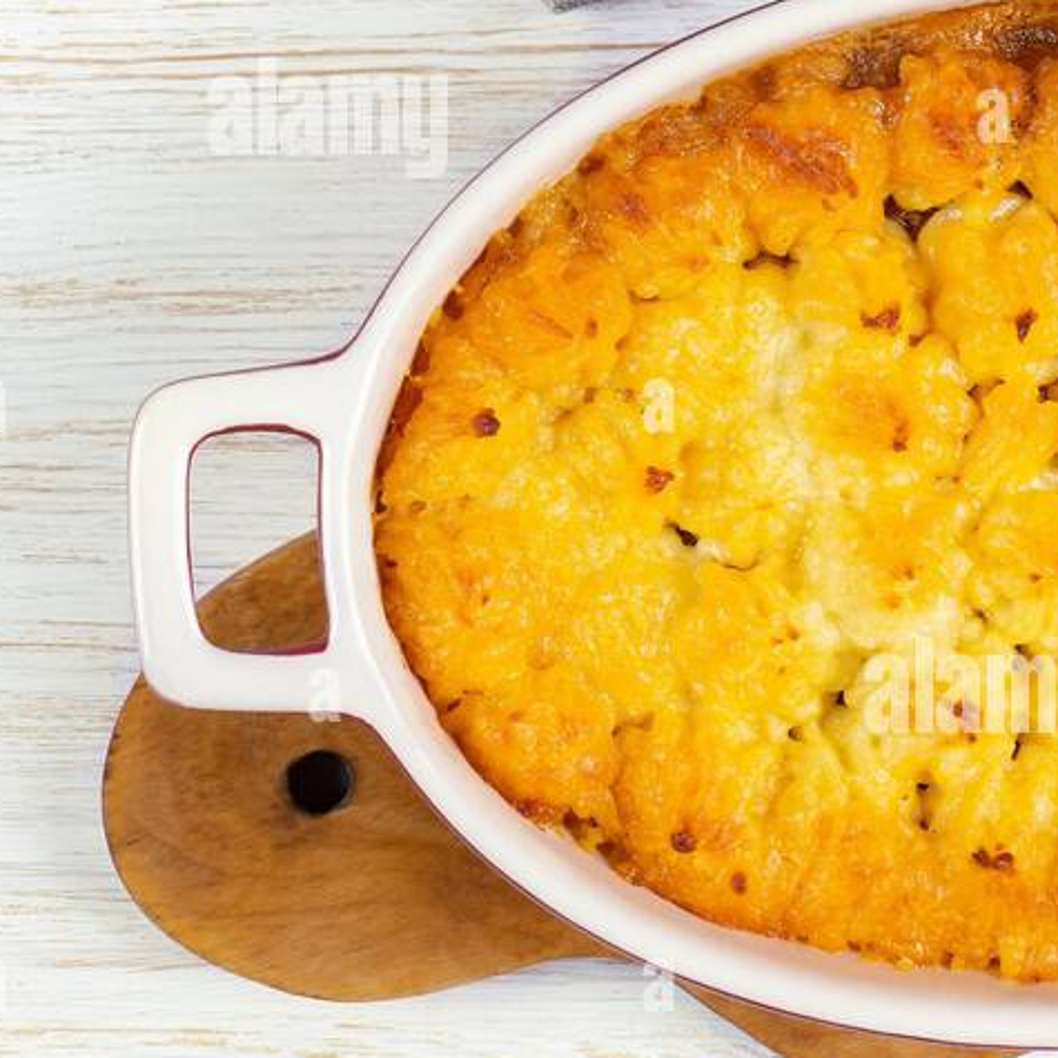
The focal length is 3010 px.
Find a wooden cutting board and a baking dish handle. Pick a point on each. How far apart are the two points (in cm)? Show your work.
Wooden cutting board: at (373, 816), depth ≈ 48.0 cm
Baking dish handle: at (174, 549), depth ≈ 42.8 cm
Gap across the image ≈ 5.6 cm
Depth gap = 48.0 - 42.8 = 5.2 cm
Straight-line distance = sqrt(gap across the image^2 + depth gap^2) = sqrt(5.6^2 + 5.2^2) = 7.6 cm
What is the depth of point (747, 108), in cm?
43.8
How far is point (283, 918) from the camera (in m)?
0.482
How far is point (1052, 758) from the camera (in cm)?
44.2
